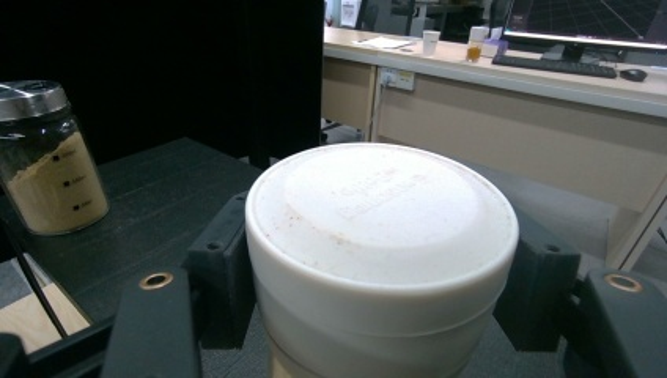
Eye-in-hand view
Input: what depth is the white lid near <383, 208> at
I need it in centimetres. Write unknown for anything that's not in the picture.
Output: ~7.5 cm
